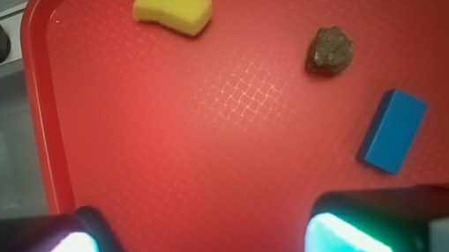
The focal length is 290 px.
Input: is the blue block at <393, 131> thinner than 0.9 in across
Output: No
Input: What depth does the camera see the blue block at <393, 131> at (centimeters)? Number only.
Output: 21.8
